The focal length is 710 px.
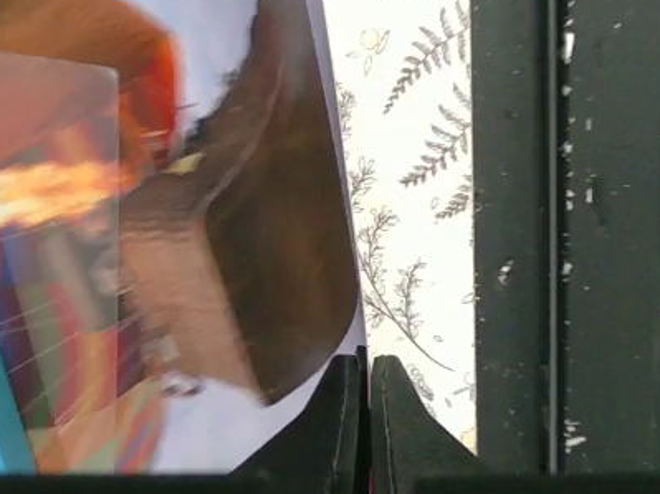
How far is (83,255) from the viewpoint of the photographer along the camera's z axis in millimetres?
287

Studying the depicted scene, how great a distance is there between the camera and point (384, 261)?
0.958ft

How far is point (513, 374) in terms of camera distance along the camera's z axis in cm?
30.4

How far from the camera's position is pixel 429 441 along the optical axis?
0.092 meters

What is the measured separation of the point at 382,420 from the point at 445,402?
211 millimetres

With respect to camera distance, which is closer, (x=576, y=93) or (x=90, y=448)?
(x=576, y=93)

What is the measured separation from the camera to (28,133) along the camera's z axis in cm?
27.8

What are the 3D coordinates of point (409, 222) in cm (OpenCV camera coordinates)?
(3.3, -1.0, 28.8)

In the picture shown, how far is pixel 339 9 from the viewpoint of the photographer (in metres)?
0.270

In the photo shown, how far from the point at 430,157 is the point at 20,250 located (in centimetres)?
16.5

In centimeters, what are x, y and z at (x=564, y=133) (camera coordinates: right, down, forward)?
(9.4, -4.5, 27.8)

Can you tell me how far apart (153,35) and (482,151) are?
0.435 ft

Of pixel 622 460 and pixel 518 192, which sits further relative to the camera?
pixel 622 460

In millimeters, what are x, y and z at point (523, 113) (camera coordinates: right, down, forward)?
(77, -53, 278)

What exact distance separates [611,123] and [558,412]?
0.127 meters

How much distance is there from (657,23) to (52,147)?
23.6 cm

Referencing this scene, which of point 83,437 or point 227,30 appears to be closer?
point 227,30

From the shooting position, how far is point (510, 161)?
0.928 ft

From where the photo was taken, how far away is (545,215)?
0.287 meters

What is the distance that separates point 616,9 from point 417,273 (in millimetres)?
128

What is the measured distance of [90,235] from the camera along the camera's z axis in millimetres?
286
